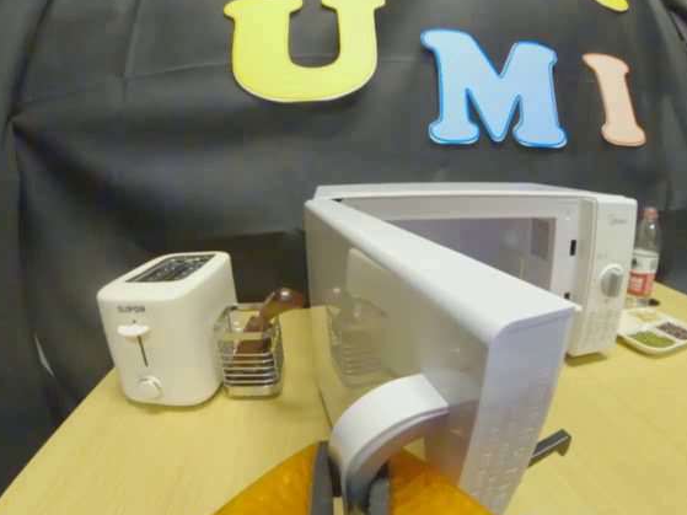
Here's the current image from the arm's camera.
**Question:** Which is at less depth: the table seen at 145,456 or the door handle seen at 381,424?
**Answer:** the door handle

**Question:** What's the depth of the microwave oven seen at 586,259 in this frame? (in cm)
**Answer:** about 46cm

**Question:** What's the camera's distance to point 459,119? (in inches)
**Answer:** about 31in

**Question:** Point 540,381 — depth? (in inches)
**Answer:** about 4in

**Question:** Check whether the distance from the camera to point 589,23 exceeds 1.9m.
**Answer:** no

